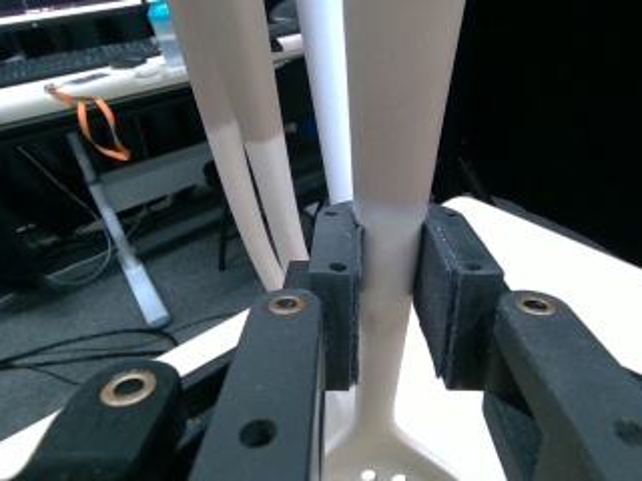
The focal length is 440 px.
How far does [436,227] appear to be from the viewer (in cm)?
9.4

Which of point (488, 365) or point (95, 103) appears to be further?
point (95, 103)

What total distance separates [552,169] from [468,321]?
5.006 ft

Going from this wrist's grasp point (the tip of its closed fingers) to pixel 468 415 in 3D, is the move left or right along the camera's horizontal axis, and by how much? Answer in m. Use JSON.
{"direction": "right", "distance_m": 0.108}

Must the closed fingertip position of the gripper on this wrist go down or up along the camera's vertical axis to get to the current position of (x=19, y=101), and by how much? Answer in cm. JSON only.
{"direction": "up", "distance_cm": 32.6}

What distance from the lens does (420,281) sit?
0.101 meters

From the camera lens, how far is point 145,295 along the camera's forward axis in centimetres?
155.1

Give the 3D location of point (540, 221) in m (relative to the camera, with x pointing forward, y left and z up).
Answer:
(1.517, -0.799, 0.069)

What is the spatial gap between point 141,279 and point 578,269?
4.825ft

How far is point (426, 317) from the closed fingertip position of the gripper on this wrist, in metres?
0.022

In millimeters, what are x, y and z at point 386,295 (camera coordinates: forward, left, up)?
(105, -16, -13)

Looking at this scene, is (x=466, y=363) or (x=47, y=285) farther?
(x=47, y=285)

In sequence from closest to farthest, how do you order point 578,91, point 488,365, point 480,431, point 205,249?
point 488,365 < point 480,431 < point 578,91 < point 205,249

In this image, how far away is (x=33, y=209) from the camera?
184.5 centimetres

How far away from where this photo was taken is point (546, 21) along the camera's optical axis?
1201 mm

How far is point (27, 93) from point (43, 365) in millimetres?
795

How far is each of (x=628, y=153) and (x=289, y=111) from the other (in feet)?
3.108

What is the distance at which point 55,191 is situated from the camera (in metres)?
1.788

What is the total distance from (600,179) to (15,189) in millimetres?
2088

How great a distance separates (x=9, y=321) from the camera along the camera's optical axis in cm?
157.3

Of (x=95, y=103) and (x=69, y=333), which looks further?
(x=69, y=333)

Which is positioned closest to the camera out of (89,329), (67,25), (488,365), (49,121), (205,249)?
(488,365)

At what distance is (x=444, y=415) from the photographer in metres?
0.367

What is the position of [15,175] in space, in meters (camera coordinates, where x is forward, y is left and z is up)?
(1.727, 1.143, 0.245)

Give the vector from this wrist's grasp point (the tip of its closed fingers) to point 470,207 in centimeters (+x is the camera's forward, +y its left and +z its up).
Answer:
(54.9, -21.4, 5.3)

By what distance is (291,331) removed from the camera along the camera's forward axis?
0.224ft

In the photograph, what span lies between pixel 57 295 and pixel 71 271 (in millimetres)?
141
